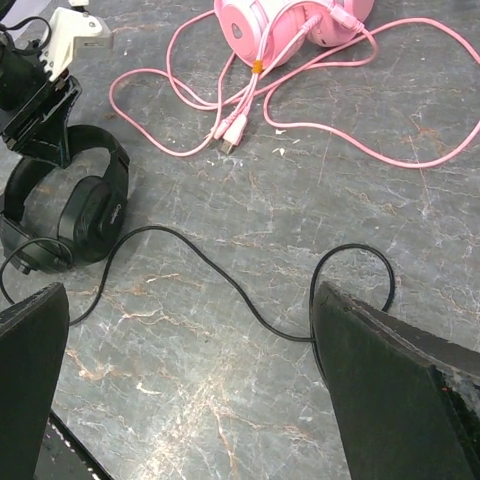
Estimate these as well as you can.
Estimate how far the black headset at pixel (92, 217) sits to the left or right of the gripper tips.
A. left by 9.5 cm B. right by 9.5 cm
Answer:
A
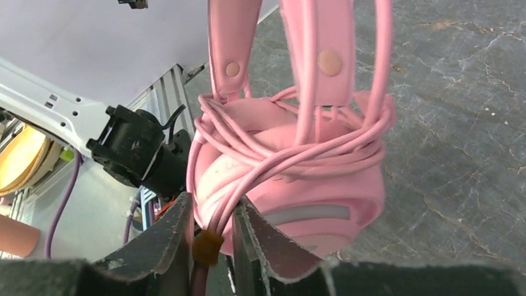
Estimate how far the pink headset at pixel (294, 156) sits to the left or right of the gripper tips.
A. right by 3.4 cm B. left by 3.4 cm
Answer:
A
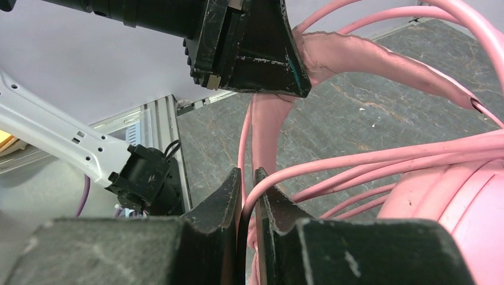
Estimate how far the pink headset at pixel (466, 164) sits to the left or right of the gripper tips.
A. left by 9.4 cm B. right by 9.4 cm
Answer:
B
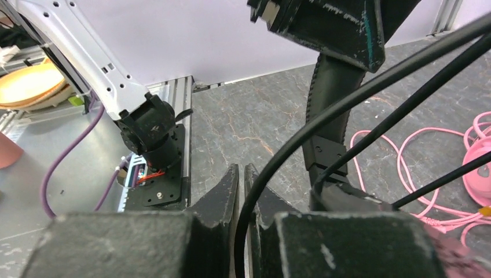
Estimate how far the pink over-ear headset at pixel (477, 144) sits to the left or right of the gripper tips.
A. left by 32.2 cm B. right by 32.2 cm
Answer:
B
